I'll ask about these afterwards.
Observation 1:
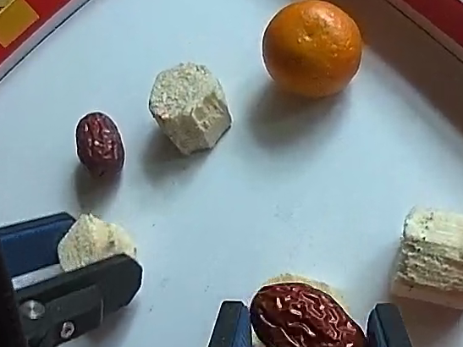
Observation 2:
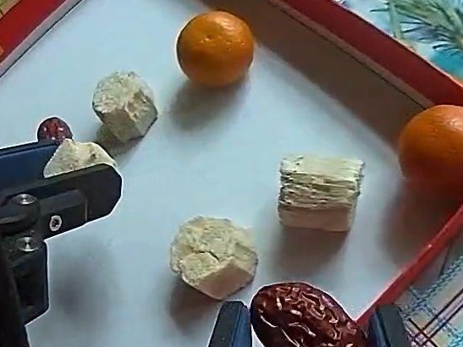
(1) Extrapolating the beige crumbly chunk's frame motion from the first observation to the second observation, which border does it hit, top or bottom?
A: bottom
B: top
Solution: A
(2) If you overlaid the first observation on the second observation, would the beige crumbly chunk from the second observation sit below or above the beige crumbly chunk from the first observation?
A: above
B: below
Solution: B
